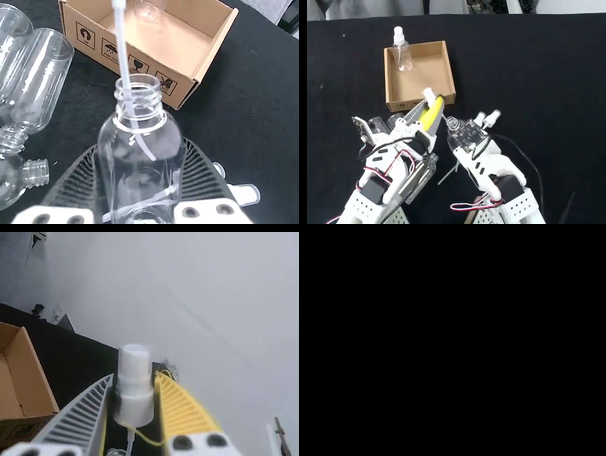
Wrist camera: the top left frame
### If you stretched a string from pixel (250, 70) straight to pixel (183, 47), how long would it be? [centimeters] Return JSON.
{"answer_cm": 9.8}

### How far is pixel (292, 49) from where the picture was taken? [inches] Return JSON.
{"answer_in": 13.7}

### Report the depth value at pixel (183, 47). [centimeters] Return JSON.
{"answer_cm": 28.8}

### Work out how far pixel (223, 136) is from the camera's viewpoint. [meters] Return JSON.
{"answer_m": 0.229}

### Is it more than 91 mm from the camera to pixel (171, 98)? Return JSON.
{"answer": true}

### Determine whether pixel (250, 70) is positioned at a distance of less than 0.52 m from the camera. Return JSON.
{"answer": true}

